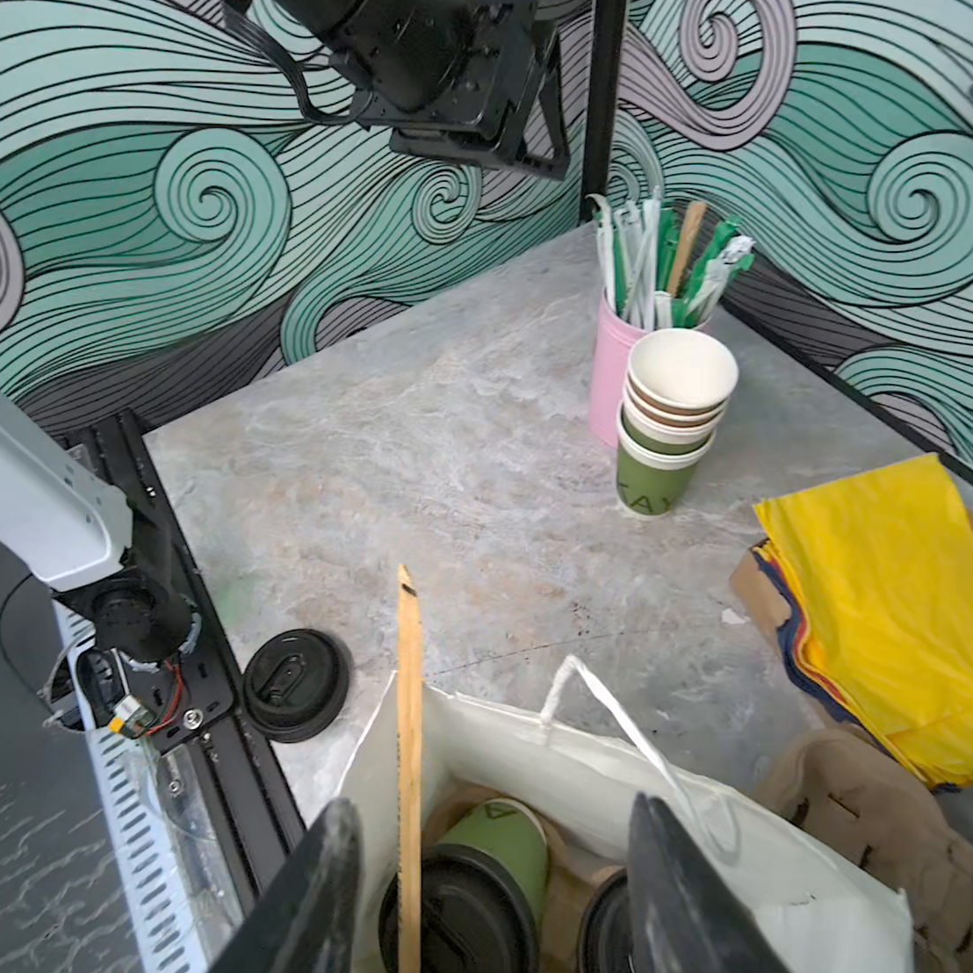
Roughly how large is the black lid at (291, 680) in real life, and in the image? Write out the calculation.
Real span ~ 8.7 cm
Opposite edges: (266, 642), (323, 728)
Span in pixels = sqrt((323 - 266)**2 + (728 - 642)**2) = 103 px
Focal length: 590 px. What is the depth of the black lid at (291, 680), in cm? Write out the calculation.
Depth = focal length * real span / span in pixels = 590 * 8.7 / 103 = 49.8 cm
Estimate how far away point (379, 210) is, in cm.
76.8
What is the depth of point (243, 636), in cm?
55.6
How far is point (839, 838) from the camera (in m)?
0.435
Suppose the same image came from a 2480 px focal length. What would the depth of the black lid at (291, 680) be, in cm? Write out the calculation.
Depth = focal length * real span / span in pixels = 2480 * 8.7 / 103 = 209.5 cm
